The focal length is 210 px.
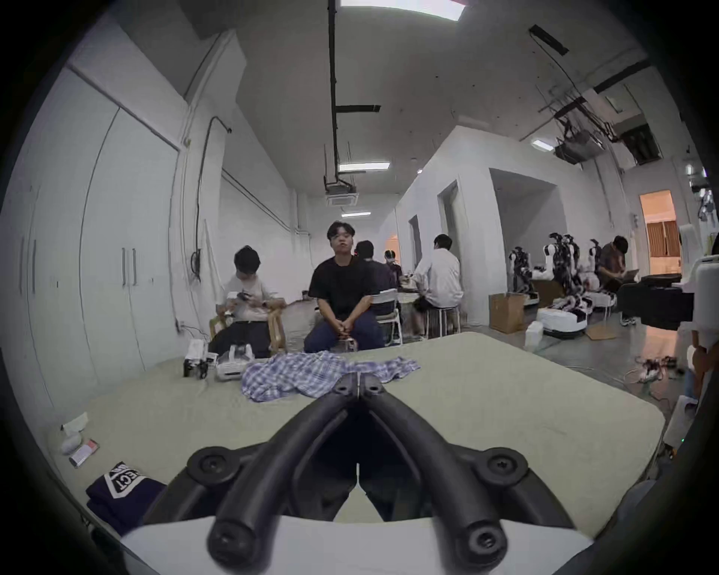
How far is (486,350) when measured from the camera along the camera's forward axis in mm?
842

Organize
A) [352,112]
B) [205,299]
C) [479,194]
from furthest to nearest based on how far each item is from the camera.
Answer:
[352,112] > [479,194] > [205,299]

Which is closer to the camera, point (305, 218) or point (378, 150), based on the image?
point (378, 150)

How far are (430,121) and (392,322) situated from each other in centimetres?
616.1

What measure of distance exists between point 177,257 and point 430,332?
2899 mm

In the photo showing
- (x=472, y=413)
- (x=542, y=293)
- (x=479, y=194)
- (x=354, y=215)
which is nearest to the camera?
(x=472, y=413)

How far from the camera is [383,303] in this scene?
2043 millimetres

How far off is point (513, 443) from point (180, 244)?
2.575 metres

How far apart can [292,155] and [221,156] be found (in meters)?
4.844

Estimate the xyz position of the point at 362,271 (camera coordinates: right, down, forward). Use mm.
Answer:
(22, -126, 1559)

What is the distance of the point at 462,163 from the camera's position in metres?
2.635

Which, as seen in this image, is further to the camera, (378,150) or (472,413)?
(378,150)

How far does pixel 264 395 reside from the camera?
0.661 meters

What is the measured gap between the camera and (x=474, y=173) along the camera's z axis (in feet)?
8.215

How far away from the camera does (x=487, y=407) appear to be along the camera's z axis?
467 millimetres

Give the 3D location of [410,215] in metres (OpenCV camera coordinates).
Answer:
(1.379, -1.940, 5.370)

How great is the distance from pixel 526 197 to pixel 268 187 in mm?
7310

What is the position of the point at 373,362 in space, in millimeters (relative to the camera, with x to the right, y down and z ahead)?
(59, 314, 869)

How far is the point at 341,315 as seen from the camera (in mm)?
1564

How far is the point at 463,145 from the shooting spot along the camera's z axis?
246.6 cm

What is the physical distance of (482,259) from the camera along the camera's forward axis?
2683 millimetres

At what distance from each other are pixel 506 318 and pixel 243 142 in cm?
649.4

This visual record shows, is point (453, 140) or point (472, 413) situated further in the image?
point (453, 140)
